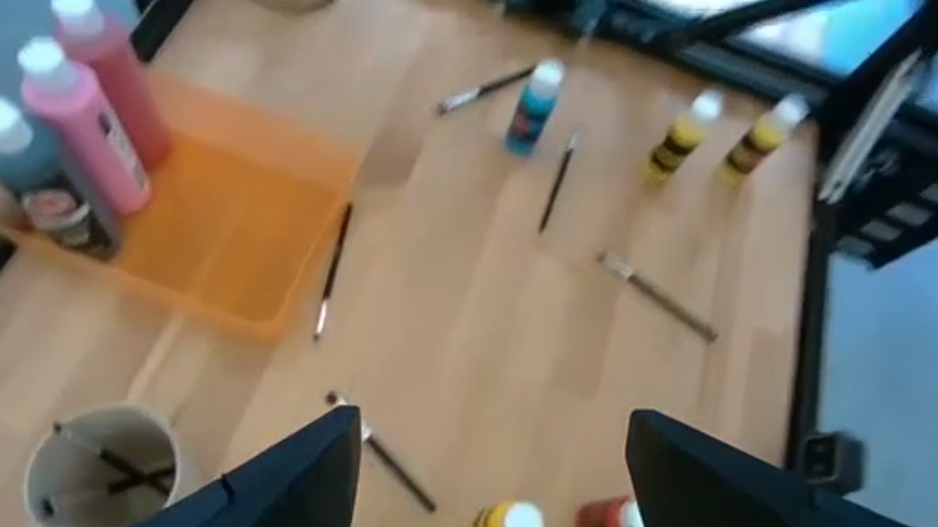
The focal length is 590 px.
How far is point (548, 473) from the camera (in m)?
0.508
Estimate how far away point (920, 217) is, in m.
0.759
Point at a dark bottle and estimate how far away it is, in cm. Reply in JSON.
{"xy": [20, 154], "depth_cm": 38.4}
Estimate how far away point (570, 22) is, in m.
0.678
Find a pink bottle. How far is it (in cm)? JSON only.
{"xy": [64, 99], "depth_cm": 40.4}
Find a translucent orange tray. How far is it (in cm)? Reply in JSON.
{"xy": [227, 239], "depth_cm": 53.8}
